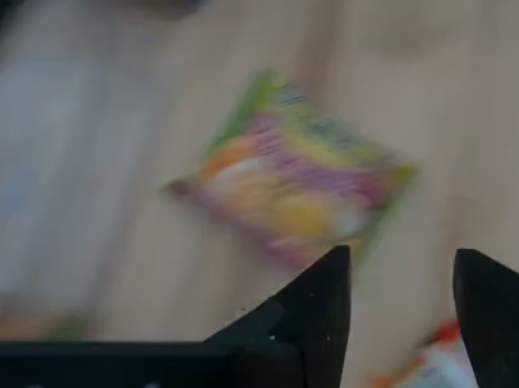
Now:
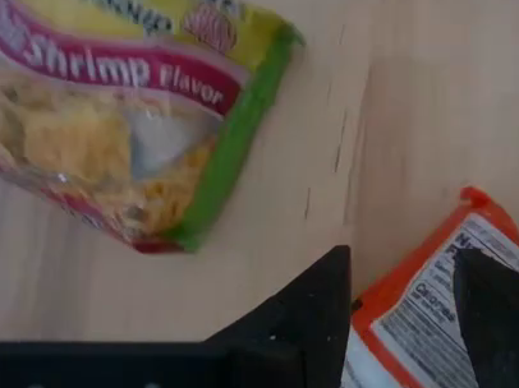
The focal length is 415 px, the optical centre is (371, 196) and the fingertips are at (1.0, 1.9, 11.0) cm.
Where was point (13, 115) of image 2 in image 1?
[267, 199]
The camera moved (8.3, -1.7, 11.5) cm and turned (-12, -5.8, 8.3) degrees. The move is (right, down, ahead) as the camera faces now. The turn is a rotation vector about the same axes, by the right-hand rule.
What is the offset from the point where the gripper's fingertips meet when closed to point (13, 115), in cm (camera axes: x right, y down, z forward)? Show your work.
Match in image 1: (267, 199)
Lens distortion: small
Without the rotation = (267, 199) rotated by (12, 5.8, -8.3) degrees = (305, 124)
Disparity in x = 305 - 13 = 292 px
Pixels from centre = 305 - 371 = -66 px
Depth = (focal length · move right - pixels from centre · move ahead) / disparity = (415 · 8.3 - (-66) · 11.5) / 292 = (3444.5 - (-759)) / 292 = 4203.5 / 292 = 14.4 cm
Right of the camera ≈ -12.6 cm
Down from the camera ≈ -2.9 cm
From the fingertips = (right, down, depth) - fingertips = (-12.6, -2.9, 14.4) - (1.0, 1.9, 11.0) = (-13.6, -4.8, 3.4) cm
Would closing now pinch that exact spot? no
